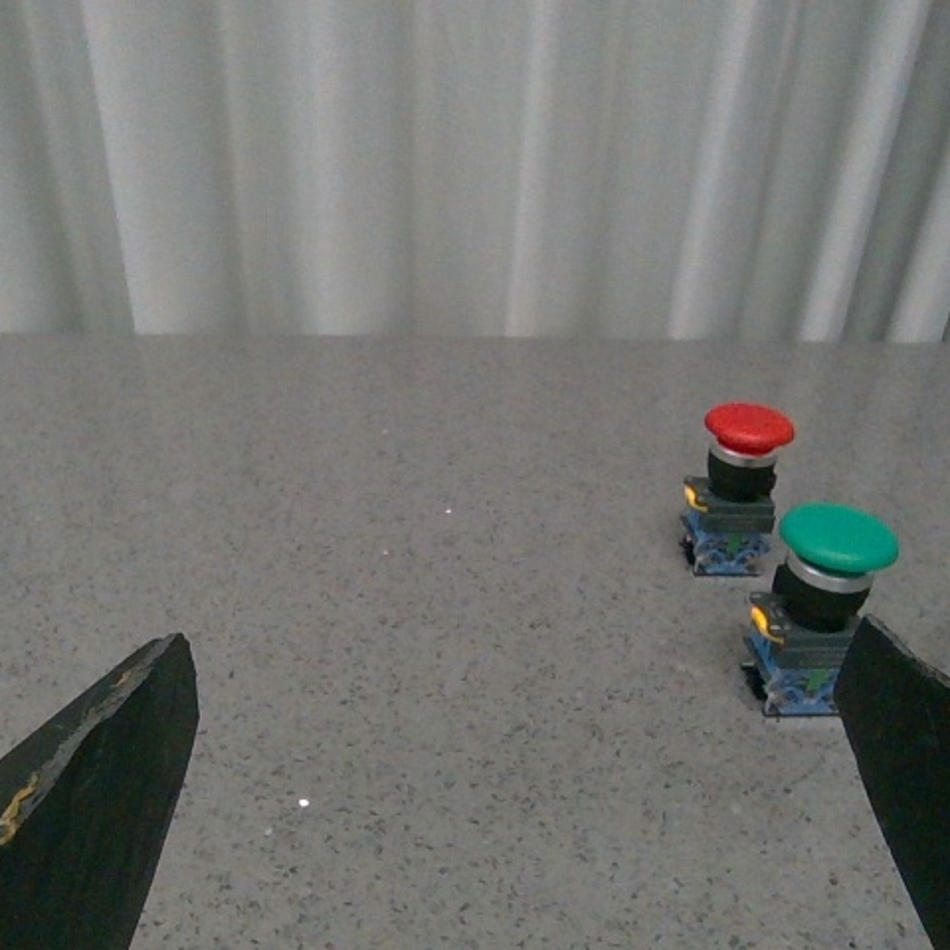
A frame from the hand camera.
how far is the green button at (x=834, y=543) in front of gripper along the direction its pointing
5.7 inches

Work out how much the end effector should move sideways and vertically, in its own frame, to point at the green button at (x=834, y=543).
5.1 inches right; 3.2 inches down

